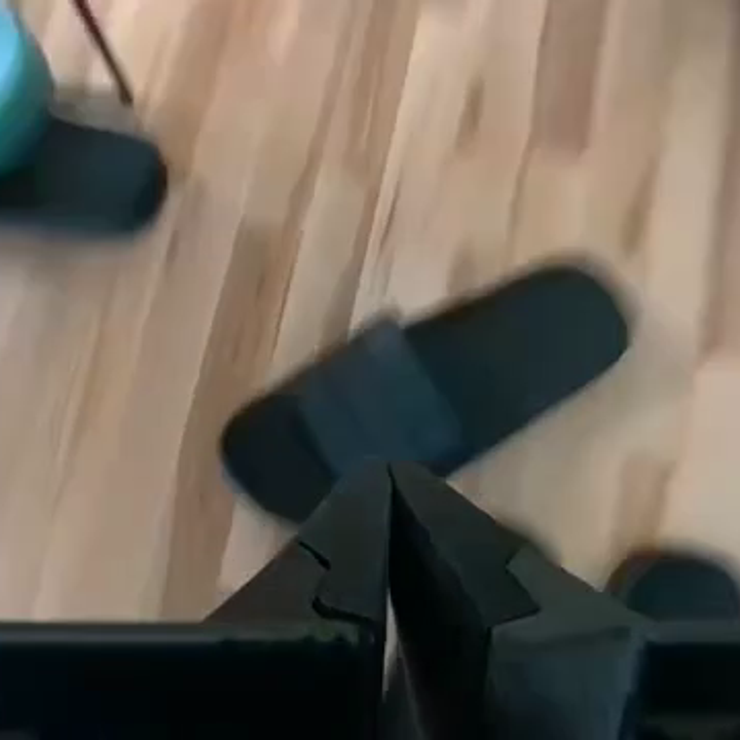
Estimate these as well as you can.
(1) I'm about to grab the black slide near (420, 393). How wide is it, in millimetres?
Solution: about 92 millimetres
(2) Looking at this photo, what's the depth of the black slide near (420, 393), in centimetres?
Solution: about 36.2 centimetres
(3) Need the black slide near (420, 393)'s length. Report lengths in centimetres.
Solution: about 24.3 centimetres
